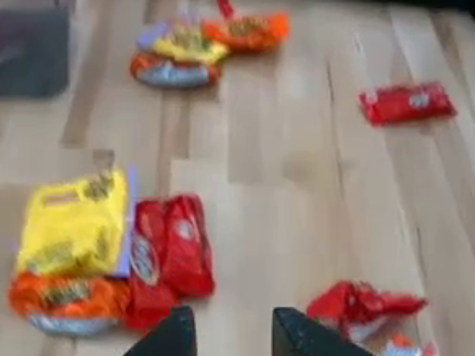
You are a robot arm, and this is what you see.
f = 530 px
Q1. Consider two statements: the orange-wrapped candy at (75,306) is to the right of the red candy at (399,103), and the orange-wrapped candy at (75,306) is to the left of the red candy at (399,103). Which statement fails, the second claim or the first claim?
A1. the first claim

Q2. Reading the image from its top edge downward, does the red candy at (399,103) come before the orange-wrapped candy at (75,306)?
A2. yes

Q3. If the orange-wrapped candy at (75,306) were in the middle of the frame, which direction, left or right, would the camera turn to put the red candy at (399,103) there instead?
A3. right

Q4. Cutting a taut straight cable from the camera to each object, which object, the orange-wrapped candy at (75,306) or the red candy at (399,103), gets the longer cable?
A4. the red candy

